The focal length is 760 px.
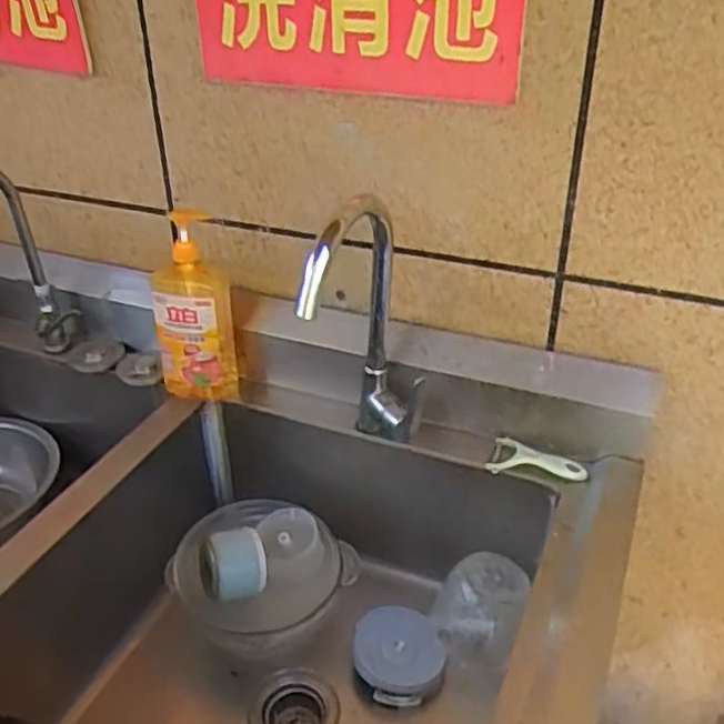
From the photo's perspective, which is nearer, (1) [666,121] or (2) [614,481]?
(1) [666,121]

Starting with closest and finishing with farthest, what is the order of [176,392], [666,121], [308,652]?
[666,121] → [308,652] → [176,392]

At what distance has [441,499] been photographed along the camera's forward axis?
1036 millimetres

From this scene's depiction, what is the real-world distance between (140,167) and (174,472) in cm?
43.8

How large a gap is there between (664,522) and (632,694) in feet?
1.16

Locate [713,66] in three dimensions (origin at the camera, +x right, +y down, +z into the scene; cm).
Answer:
(34.0, -28.7, 73.6)

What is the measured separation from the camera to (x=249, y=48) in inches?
35.36

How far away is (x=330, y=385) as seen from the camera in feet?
3.44

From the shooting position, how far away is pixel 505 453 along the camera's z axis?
95.7cm

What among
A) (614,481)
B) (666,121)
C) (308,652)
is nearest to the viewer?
(666,121)

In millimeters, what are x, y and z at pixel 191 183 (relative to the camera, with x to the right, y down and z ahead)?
(-229, -239, 1020)

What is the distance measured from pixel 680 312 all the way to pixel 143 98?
2.339 feet

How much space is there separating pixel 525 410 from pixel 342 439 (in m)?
0.25

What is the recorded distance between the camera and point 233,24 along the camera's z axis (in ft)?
2.92

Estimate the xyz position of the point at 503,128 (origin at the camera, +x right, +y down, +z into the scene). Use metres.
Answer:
(0.155, -0.256, 0.832)

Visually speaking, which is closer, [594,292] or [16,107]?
[594,292]

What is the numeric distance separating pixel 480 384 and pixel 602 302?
0.18 metres

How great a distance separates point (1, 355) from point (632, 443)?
948mm

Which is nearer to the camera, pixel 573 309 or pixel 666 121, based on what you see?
pixel 666 121

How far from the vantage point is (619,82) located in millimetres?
778

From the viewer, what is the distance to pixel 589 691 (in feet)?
2.29

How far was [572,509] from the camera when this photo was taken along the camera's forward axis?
2.851 feet

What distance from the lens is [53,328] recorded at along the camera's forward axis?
1.15 m
